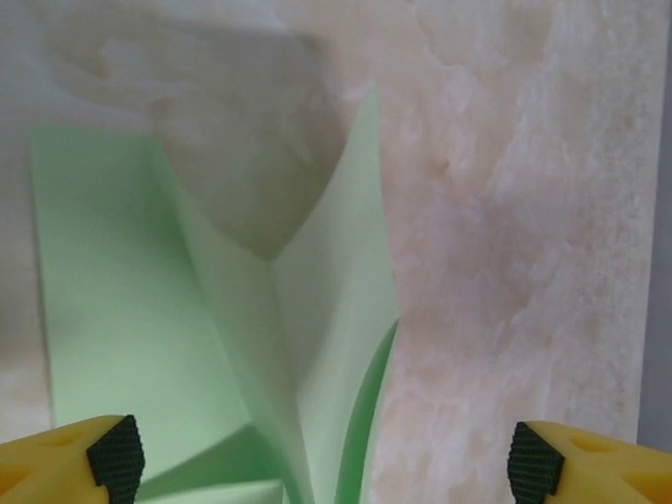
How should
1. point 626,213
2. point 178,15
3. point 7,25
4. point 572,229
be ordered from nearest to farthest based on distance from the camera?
point 7,25
point 178,15
point 572,229
point 626,213

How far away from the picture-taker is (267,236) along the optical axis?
0.514 ft

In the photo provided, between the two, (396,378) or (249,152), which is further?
(396,378)

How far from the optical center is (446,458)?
244mm

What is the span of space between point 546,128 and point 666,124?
353 mm

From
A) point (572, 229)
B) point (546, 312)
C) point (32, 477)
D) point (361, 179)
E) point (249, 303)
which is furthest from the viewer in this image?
point (572, 229)

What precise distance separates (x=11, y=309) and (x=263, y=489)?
0.099m

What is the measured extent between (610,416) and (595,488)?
44.0 centimetres

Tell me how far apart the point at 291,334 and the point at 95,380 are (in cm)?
6.5

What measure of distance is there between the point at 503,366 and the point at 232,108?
217 mm

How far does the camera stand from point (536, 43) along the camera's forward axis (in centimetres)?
28.4

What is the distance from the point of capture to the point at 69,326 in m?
0.116

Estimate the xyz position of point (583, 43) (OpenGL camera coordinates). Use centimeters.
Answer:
(16.6, 14.0, -33.1)

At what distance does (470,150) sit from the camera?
0.240 meters

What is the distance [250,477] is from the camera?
0.516 feet

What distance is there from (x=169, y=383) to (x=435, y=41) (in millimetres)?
177

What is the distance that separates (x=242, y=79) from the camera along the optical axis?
0.480ft

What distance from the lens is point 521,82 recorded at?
0.273m

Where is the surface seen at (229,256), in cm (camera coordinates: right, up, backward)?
(-3.3, -0.2, -14.7)

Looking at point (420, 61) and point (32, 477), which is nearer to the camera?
point (32, 477)

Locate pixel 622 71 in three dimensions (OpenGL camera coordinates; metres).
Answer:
(0.229, 0.144, -0.393)

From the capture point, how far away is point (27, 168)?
4.25 inches

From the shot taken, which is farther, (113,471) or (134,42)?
(134,42)
